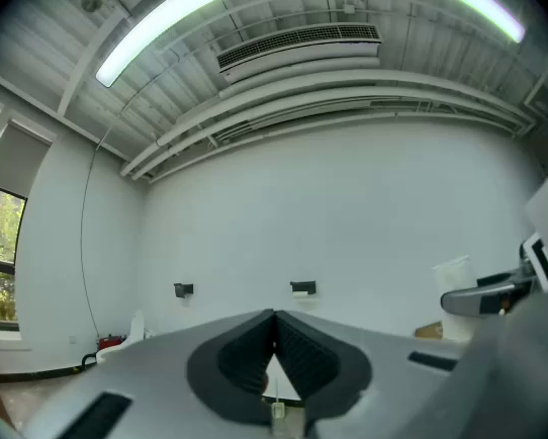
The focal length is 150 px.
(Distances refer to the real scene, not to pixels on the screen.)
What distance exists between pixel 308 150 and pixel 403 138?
0.965 metres

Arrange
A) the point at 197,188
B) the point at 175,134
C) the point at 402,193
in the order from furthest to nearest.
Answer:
the point at 197,188 → the point at 175,134 → the point at 402,193

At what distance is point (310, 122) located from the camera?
132.2cm

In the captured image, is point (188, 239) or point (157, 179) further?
point (157, 179)

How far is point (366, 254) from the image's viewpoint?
3.175ft

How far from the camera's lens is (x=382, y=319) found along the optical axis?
2.620 ft

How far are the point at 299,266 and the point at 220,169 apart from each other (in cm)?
127.3

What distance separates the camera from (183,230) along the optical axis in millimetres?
1495

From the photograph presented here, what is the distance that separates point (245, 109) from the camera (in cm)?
128.7

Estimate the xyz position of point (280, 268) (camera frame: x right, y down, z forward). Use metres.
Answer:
(0.049, 0.370, 1.109)

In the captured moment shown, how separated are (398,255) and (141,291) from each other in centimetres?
277.5

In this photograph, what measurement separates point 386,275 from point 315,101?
1588 mm

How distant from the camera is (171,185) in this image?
1.781m

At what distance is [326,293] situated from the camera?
3.170 ft

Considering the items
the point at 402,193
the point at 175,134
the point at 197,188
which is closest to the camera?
the point at 402,193

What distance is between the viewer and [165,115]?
135.1 centimetres

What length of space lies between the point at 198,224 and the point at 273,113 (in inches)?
51.65

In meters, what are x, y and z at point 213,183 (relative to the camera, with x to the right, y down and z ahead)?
(-0.632, -0.385, 1.546)

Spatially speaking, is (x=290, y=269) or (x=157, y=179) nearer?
(x=290, y=269)

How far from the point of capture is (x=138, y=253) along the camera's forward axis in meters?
1.652

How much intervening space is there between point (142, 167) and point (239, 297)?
2.035 meters

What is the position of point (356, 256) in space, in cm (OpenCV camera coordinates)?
(58.8, 25.6, 98.4)

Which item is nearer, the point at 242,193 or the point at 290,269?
the point at 290,269
